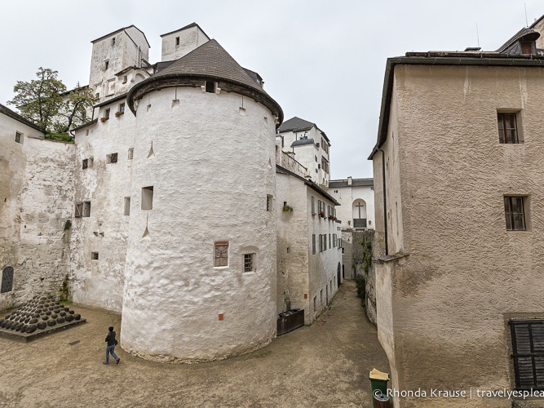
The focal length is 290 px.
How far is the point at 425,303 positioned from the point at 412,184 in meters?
2.90

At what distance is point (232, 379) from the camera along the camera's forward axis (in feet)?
32.1

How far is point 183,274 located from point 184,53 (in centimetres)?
2332

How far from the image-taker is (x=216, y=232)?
11621 millimetres

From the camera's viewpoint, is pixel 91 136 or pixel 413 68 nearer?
pixel 413 68

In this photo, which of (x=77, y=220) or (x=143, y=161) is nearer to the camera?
(x=143, y=161)

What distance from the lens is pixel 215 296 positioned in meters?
11.3

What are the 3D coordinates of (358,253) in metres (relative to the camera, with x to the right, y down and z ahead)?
(9.60, 5.46, 31.34)

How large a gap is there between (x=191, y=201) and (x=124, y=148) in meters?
9.94

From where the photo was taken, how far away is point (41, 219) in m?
19.8

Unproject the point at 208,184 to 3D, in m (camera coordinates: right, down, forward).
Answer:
(-2.54, -0.77, 11.69)

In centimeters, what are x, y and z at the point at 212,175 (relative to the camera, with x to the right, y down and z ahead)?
(-240, -114, 1178)

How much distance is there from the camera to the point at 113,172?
18.9m

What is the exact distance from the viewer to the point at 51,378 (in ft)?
32.6

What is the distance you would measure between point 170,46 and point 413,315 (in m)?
30.4

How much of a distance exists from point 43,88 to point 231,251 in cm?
2414

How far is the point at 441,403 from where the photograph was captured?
20.9 ft

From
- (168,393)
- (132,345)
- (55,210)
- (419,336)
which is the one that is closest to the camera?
(419,336)

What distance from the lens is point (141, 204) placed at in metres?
12.3

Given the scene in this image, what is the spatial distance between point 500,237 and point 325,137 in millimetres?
37126

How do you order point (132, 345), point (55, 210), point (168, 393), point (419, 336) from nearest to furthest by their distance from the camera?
point (419, 336)
point (168, 393)
point (132, 345)
point (55, 210)

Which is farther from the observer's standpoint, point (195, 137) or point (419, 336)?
point (195, 137)

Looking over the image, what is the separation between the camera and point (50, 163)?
2048 centimetres
